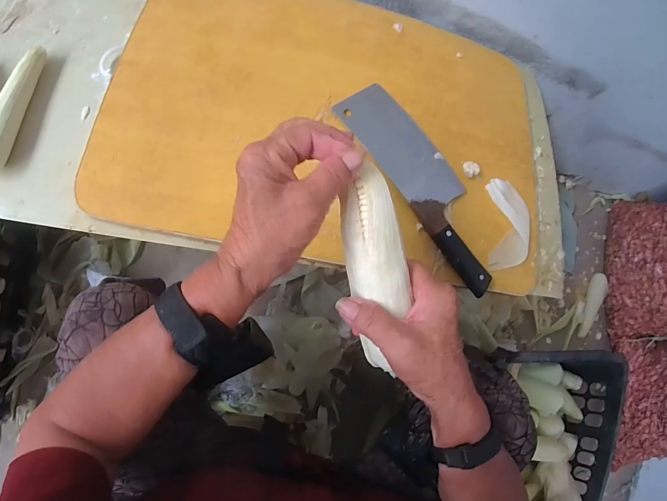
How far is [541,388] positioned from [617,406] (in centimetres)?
17.8

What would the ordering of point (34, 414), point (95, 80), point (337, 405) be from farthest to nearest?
point (337, 405)
point (95, 80)
point (34, 414)

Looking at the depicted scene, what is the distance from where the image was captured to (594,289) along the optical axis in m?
0.87

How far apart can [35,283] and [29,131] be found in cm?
33.0

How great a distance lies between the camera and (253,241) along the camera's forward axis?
0.786 ft

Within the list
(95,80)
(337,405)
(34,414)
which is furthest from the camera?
(337,405)

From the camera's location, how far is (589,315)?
2.775 ft

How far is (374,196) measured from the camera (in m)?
0.28

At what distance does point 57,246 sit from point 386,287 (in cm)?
65.1

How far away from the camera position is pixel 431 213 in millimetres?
464

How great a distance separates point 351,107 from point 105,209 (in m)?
0.31

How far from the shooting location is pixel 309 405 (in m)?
0.69

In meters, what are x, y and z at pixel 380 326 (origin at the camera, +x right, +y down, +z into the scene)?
(0.034, 0.053, 0.279)

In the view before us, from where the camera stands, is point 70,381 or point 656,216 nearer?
point 70,381

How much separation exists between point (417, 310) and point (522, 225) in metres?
0.29

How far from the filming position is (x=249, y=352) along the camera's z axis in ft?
0.99

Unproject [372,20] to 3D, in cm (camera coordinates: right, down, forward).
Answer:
(6.8, -33.1, 51.8)

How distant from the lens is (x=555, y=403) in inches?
23.74

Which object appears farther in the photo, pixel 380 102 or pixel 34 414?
pixel 380 102

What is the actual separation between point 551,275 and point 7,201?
2.416 feet

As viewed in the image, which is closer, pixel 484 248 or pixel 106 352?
pixel 106 352

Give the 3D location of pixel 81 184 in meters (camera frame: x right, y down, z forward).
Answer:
(-0.271, -0.072, 0.372)

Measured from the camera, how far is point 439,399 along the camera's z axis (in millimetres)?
284
